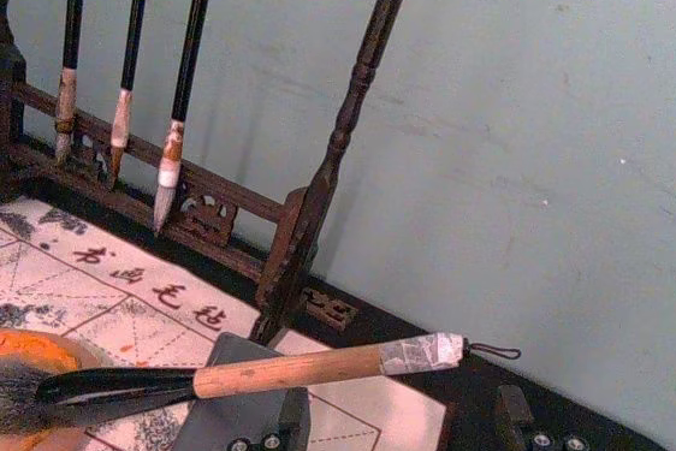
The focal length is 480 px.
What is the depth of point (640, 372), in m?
0.413
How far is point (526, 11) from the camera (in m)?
0.341
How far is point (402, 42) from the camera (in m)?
0.372
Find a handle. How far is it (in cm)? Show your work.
Location: (431, 352)
Opposite edges: (194, 381), (463, 348)
Size in the image = √((463 - 194)² + (381 - 348)²) = 271 px
True size ≈ 11.4 cm
Depth = focal length · true size / size in the image = 480 · 11.4 / 271 = 20.2 cm
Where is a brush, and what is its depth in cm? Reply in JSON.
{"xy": [170, 167], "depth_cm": 30.5}
